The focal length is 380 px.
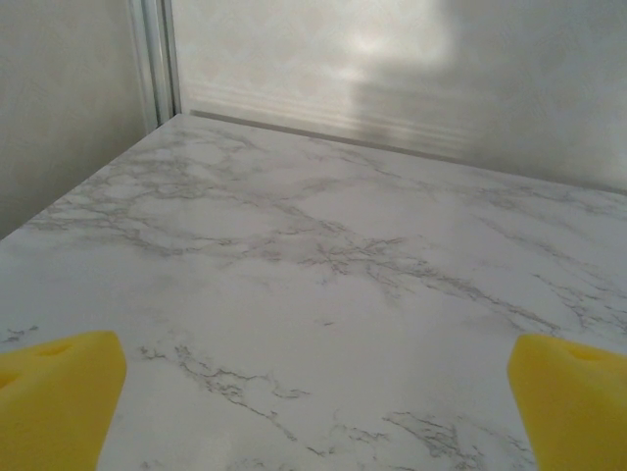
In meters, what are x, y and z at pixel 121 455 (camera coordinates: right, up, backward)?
(-0.086, -0.100, -0.172)

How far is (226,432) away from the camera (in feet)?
0.61

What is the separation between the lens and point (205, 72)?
480mm

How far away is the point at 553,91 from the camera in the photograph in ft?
1.33

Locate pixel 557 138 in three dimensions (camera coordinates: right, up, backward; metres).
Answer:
(0.280, 0.108, -0.433)

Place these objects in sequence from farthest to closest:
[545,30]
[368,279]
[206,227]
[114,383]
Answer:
[545,30]
[206,227]
[368,279]
[114,383]

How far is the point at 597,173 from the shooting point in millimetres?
446

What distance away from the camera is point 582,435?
0.232 ft

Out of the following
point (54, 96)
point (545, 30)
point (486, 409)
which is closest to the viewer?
point (486, 409)

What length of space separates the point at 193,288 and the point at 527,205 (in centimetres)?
33.8

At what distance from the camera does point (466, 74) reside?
1.364ft

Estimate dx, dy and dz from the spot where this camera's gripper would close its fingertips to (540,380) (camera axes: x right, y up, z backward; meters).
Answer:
(0.049, -0.002, 0.012)

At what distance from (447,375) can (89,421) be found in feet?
0.64

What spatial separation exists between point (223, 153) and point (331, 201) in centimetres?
13.7

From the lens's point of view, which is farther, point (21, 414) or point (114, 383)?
point (114, 383)

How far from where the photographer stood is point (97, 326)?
0.738ft

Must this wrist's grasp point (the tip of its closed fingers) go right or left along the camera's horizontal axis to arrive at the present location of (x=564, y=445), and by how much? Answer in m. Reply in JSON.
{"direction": "right", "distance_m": 0.049}

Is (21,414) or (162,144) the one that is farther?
(162,144)

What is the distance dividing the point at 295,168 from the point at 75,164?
223mm

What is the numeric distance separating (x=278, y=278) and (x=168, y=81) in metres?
0.34

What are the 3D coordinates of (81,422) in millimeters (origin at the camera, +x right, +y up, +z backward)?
(-49, -40, -80)

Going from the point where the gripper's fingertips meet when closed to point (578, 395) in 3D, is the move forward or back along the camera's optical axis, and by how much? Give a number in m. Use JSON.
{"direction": "back", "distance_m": 0.024}

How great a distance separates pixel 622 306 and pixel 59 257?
41.3cm

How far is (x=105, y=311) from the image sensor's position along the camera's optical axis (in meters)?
0.23

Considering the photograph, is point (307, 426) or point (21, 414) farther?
point (307, 426)

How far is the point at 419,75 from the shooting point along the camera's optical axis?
1.400ft

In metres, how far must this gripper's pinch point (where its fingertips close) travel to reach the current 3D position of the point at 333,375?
0.13
